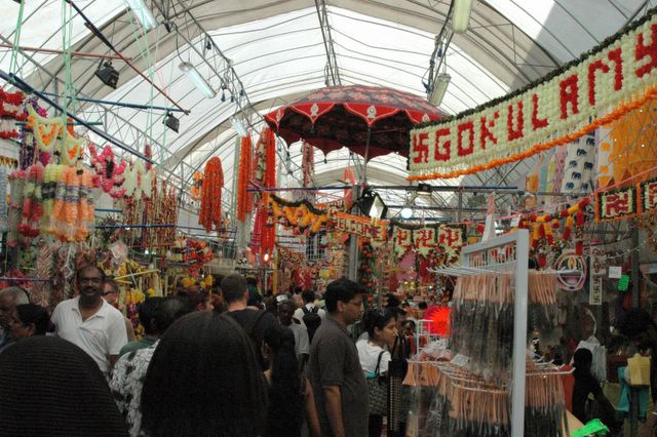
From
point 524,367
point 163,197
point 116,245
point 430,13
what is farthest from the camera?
point 430,13

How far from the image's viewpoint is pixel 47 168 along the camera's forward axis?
280 inches

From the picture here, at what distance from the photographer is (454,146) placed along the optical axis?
5809 mm

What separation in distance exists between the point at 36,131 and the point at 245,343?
555 centimetres

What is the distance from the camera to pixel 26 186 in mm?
7168

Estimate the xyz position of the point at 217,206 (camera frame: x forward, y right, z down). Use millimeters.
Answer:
(14547, -2076, -220)

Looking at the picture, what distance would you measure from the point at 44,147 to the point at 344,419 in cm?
429

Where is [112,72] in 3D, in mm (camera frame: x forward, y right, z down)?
(11195, -3099, -2098)

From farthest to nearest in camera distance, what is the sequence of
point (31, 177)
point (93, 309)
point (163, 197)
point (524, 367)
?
point (163, 197), point (31, 177), point (93, 309), point (524, 367)

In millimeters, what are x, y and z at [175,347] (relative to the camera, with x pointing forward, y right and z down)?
(2062, -406, 340)

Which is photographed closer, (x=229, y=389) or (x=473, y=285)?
(x=229, y=389)

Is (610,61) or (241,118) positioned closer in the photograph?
(610,61)

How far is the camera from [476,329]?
3848 millimetres

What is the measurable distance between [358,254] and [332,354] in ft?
22.8

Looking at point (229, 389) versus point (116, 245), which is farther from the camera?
point (116, 245)

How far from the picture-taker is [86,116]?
18.3 metres

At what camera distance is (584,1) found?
36.4 feet

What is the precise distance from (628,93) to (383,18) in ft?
46.6

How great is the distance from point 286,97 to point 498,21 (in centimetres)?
1210

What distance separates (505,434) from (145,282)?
919 cm

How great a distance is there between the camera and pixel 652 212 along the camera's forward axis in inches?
286

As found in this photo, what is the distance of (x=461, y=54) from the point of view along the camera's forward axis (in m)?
17.1

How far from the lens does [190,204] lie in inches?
995
